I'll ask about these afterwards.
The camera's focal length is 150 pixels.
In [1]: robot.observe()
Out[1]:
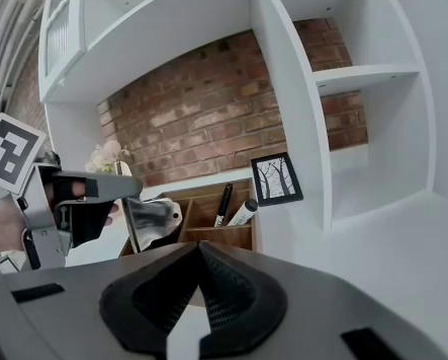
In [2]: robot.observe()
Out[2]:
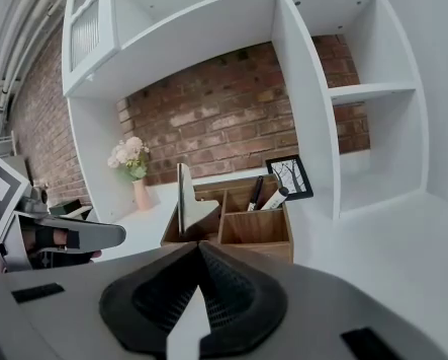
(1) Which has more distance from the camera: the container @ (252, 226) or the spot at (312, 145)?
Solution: the spot at (312, 145)
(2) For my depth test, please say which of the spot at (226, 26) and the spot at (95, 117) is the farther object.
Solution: the spot at (95, 117)
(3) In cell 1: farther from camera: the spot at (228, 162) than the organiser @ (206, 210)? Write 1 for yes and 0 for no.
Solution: 1
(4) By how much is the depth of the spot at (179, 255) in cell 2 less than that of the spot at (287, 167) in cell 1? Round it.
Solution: 34 cm
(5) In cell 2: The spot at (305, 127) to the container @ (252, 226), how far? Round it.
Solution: 30 cm
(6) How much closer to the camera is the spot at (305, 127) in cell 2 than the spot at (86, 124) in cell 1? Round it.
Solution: 7 cm
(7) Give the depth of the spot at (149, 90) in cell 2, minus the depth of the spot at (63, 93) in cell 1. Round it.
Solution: 28 cm
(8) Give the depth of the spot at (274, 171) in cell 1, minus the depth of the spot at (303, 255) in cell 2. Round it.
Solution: 19 cm
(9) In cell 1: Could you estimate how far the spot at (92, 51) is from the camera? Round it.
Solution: 21 cm
